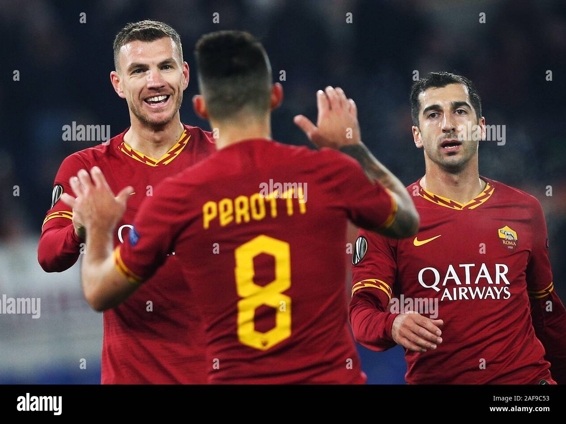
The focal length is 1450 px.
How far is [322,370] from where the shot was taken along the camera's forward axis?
4.31m

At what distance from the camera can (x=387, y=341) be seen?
6773mm

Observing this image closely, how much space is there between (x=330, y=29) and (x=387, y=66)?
1003 mm

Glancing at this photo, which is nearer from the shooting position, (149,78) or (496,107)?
(149,78)

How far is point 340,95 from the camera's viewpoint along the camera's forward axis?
4.91 m

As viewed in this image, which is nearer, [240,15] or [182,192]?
[182,192]

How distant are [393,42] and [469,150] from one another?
5652 mm

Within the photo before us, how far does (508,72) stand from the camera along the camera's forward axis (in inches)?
508

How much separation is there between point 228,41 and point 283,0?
360 inches

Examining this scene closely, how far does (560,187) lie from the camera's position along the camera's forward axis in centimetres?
1104

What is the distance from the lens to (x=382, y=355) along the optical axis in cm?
1063

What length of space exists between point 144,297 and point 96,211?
6.42 ft

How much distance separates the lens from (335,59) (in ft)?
42.1

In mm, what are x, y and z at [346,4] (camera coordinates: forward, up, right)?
(13601, 1954, 592)

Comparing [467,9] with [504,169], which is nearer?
[504,169]

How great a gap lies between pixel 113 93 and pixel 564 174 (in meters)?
3.88

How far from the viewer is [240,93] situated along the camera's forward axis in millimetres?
4379

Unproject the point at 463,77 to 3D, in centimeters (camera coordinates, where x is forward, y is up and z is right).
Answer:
(795, 74, 99)

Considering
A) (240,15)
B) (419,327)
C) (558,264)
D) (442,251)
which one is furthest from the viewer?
(240,15)

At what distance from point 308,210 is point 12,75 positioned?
8.72 meters

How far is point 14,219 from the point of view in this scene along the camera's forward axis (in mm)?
11305

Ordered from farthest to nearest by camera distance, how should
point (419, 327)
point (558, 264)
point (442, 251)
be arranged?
point (558, 264) → point (442, 251) → point (419, 327)

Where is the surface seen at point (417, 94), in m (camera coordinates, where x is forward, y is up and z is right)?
(7.96, 0.65, 0.74)
